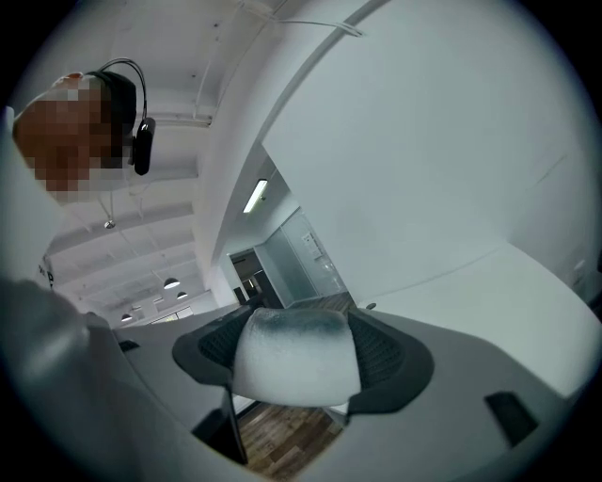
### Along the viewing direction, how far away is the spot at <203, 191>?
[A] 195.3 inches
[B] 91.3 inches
B

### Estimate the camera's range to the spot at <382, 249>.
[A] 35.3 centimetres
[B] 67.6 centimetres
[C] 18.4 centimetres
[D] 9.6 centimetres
B

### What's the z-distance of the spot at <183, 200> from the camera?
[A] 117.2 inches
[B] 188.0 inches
A

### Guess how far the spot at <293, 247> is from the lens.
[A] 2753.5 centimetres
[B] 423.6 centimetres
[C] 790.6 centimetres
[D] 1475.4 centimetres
B

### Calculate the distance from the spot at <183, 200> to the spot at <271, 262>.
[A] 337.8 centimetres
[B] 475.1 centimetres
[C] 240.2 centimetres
A

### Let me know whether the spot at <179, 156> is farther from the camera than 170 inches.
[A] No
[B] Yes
A

